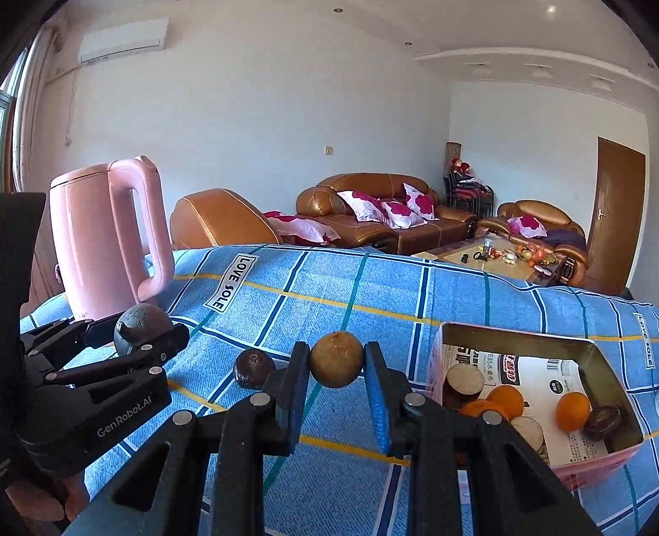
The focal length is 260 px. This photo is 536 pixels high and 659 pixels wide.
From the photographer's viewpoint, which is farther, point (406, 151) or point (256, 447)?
point (406, 151)

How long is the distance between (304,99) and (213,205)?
184.2cm

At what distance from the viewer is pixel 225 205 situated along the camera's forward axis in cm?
107.4

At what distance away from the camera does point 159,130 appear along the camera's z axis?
1548 millimetres

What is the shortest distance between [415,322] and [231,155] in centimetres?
224.2

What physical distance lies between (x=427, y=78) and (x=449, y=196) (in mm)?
1985

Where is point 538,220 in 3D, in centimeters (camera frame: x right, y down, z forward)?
(278.3, -68.7, 259.5)

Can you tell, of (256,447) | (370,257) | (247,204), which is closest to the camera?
(256,447)

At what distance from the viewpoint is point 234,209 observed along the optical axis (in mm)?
1067

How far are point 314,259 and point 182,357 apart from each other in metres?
0.200

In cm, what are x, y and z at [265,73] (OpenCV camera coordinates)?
(-60.6, -183.1, 188.3)

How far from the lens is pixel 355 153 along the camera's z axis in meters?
2.772

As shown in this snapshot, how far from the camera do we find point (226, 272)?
1.090 ft

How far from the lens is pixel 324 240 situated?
1.372 meters

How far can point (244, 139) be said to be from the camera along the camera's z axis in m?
2.022

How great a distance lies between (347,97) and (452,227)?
1876mm

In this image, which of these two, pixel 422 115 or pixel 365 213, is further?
pixel 422 115

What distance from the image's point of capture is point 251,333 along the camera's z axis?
0.873ft

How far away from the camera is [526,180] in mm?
2935

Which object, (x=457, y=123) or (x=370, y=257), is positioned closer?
(x=370, y=257)

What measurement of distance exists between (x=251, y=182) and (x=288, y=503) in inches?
93.98

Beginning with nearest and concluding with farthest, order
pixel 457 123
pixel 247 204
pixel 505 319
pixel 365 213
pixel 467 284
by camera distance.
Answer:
pixel 505 319
pixel 467 284
pixel 247 204
pixel 365 213
pixel 457 123

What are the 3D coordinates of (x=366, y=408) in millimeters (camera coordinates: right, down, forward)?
(29, 111, 183)
